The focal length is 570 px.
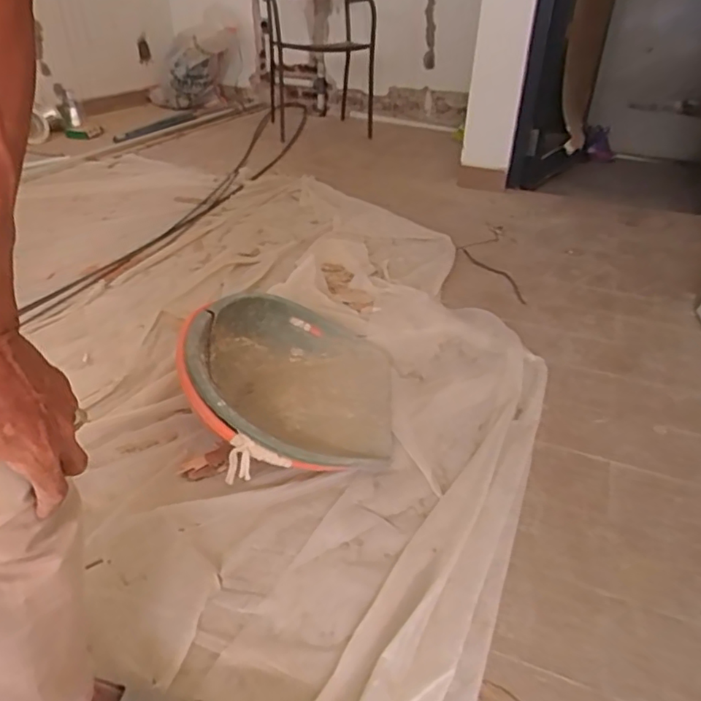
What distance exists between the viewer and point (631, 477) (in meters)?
1.010

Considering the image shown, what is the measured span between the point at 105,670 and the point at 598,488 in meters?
0.822

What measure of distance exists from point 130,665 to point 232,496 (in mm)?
276

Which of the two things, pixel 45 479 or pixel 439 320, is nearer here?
pixel 45 479

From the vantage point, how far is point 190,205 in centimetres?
209.4

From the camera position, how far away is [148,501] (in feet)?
3.035

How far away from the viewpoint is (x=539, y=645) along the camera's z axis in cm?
74.9

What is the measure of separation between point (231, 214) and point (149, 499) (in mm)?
1279

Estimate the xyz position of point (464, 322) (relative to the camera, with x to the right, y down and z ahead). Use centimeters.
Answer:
(27.6, -6.8, 137.4)

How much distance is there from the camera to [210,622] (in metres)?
0.755

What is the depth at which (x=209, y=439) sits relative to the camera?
3.428 feet

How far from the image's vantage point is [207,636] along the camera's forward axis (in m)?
0.740

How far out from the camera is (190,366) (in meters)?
0.958

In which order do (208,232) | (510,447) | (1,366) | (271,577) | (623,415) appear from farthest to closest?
(208,232) → (623,415) → (510,447) → (271,577) → (1,366)

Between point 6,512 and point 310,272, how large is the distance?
112.6 centimetres

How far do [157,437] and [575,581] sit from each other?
0.750m

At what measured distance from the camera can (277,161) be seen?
2590 mm

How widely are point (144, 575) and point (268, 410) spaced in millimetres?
405

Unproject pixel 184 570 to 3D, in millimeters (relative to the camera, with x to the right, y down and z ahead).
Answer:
(-236, 313, 803)

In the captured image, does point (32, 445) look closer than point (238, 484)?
Yes

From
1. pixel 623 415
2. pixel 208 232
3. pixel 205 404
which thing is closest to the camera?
pixel 205 404

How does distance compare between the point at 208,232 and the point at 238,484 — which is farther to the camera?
the point at 208,232

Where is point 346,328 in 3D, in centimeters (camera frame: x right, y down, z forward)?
(-1.0, -5.1, 133.9)
